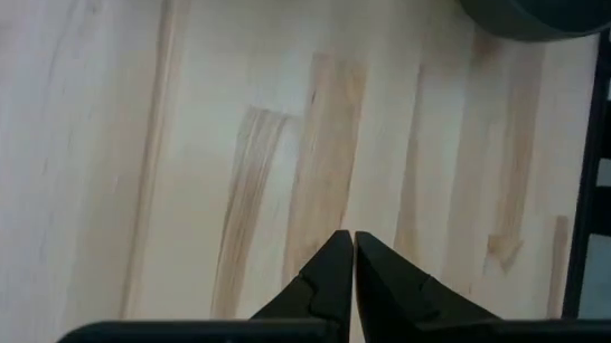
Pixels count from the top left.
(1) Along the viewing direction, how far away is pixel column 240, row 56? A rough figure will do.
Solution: 25cm
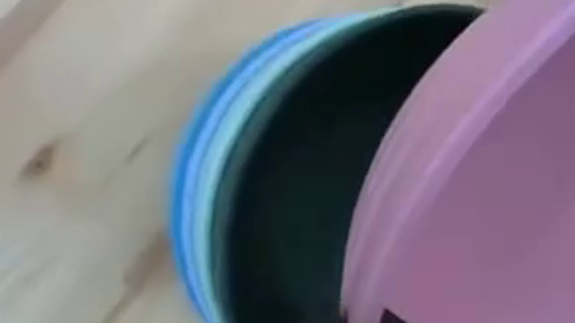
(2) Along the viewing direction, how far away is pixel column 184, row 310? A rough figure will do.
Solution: 31cm
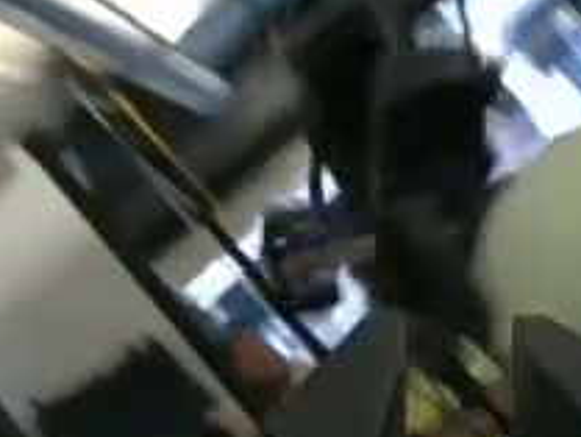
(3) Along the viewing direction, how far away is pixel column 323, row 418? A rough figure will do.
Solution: 8cm
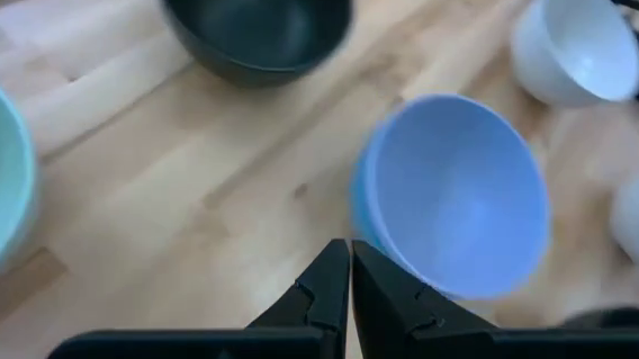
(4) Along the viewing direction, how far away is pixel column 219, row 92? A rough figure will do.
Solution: 31cm
